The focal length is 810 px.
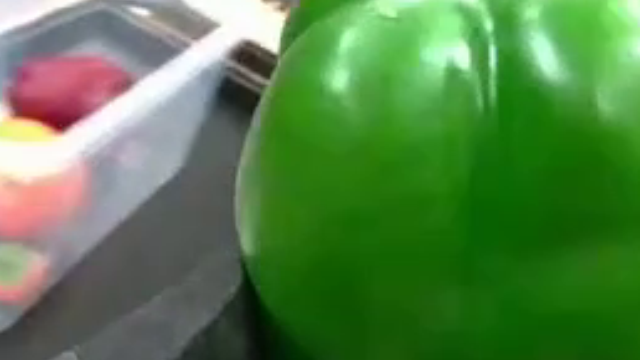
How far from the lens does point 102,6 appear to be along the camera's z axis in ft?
2.10

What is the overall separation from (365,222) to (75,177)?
38.0cm

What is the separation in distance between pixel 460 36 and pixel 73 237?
1.478ft

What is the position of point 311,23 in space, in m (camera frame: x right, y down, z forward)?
(-0.001, -0.020, 0.102)

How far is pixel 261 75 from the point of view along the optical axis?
76.8cm

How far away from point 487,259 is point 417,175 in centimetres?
1.2

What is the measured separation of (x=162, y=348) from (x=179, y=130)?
0.50 m

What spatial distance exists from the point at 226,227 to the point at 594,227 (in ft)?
1.76

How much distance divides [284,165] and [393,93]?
16 millimetres

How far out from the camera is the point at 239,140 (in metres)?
0.69

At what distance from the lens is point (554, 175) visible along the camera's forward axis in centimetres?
8.1

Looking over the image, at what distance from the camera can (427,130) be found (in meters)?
0.08

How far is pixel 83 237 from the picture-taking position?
20.41 inches

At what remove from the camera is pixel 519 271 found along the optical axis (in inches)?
3.35

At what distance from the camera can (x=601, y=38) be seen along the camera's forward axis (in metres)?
0.08

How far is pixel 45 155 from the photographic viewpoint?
1.262 ft

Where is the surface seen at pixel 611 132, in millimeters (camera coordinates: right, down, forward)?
(30, -5, 80)

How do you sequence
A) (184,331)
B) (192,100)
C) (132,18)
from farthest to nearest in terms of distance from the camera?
1. (132,18)
2. (192,100)
3. (184,331)

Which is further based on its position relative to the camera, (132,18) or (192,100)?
(132,18)

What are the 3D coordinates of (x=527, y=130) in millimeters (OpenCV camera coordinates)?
(22, -5, 82)

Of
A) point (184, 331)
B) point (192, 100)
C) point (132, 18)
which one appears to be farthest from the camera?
point (132, 18)
